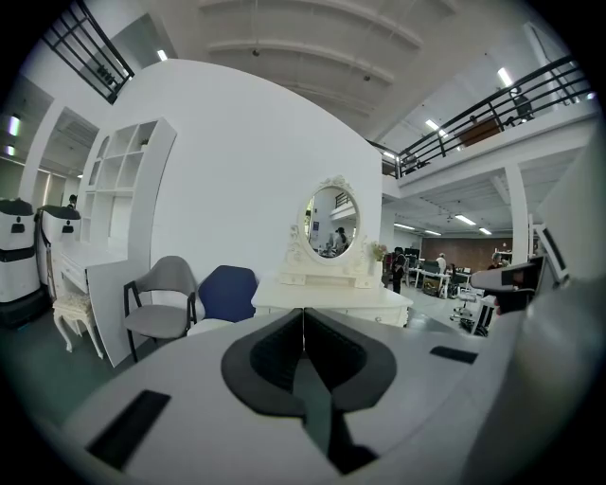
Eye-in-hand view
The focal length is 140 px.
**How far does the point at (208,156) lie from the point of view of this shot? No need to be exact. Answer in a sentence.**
The point at (208,156) appears at a camera distance of 95cm.

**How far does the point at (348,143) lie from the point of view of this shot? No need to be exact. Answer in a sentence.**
The point at (348,143) appears at a camera distance of 116cm.

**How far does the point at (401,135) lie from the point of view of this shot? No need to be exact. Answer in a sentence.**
The point at (401,135) appears at a camera distance of 340cm.

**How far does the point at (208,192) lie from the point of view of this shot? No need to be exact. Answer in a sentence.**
The point at (208,192) appears at a camera distance of 96cm.

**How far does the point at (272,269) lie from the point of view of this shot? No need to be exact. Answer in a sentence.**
The point at (272,269) appears at a camera distance of 106cm.

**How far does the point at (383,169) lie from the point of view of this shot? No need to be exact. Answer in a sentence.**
The point at (383,169) appears at a camera distance of 339cm.

